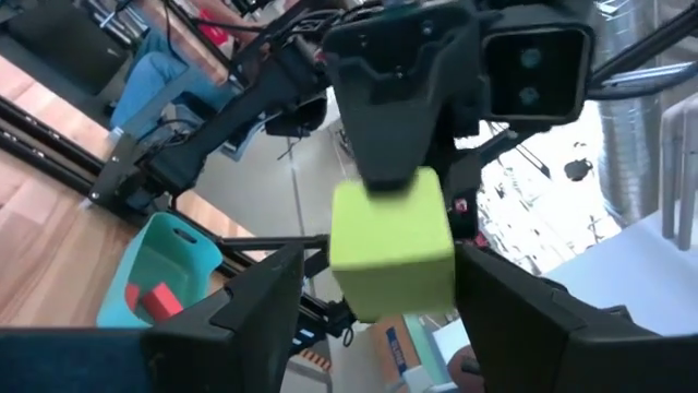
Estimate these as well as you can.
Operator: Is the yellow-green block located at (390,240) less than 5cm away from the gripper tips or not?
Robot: Yep.
